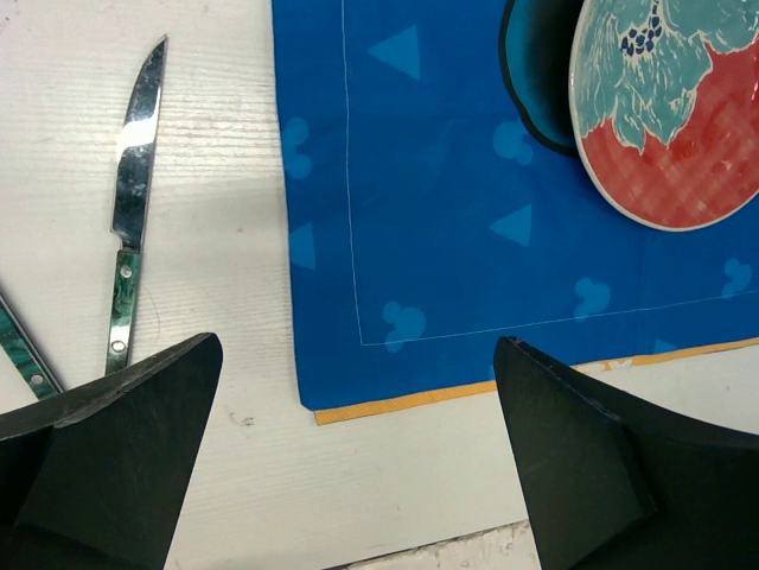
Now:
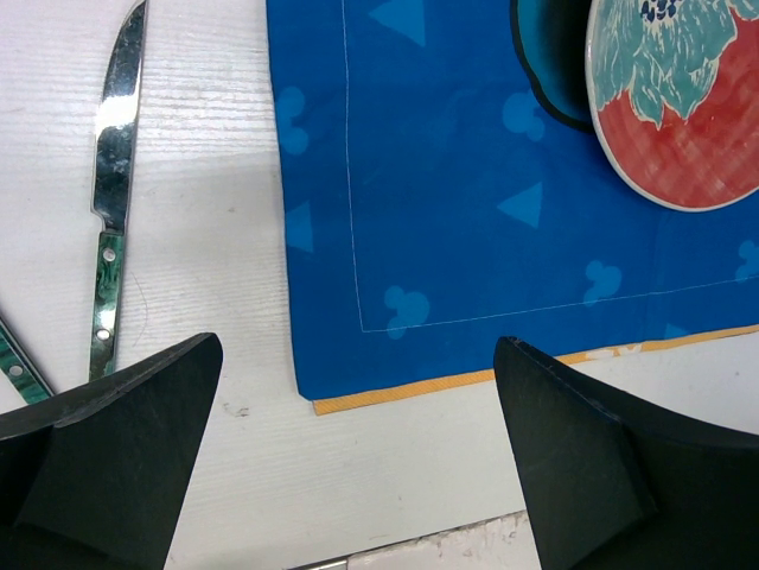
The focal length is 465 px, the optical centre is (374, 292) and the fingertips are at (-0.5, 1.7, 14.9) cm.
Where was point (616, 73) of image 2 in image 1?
[598, 102]
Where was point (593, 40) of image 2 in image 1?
[576, 74]
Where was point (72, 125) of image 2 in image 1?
[96, 153]
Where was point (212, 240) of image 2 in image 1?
[221, 258]
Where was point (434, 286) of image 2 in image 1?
[430, 302]
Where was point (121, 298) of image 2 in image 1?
[136, 312]
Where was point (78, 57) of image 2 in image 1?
[103, 92]
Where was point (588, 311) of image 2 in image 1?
[579, 326]
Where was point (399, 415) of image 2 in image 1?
[397, 425]
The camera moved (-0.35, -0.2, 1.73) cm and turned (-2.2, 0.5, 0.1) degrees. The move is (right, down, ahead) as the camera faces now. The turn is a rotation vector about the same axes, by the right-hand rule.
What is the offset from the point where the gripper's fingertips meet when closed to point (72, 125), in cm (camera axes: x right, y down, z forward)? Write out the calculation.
In image 1: (96, 153)
Lens distortion: small
Corrected for the turn = (96, 153) rotated by (2.2, -0.5, -0.1) degrees = (87, 133)
Disparity in x = 87 - 72 = 15 px
Pixels from centre = 87 - 374 = -287 px
Depth = (focal length × move right - pixels from centre × move ahead) / disparity = (465 × (-0.35) - (-287) × 1.73) / 15 = (-162.75 - (-496.51)) / 15 = 333.76 / 15 = 22.3 cm
Right of the camera ≈ -14.7 cm
Down from the camera ≈ -8.1 cm
Offset = (right, down, depth) - fingertips = (-14.7, -8.1, 22.3) - (-0.5, 1.7, 14.9) = (-14.2, -9.8, 7.4) cm
Between the fingers? no
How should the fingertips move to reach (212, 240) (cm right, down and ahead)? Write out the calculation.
In image 1: (221, 258)
Lens distortion: small
Corrected for the turn = (221, 258) rotated by (2.2, -0.5, -0.1) degrees = (216, 240)
Disparity in x = 216 - 212 = 4 px, too small to triangulate
Depth by eye ≈ 26.7 cm
Right of the camera = (x - centre x) × depth / focal length = (212 - 374) × 26.7 / 465 = -9.3 cm
Down from the camera = (y - centre y) × depth / focal length = (240 - 292) × 26.7 / 465 = -3.0 cm
Offset = (right, down, depth) - fingertips = (-9.3, -3.0, 26.7) - (-0.5, 1.7, 14.9) = (-8.8, -4.7, 11.8) cm
Between the fingers? no
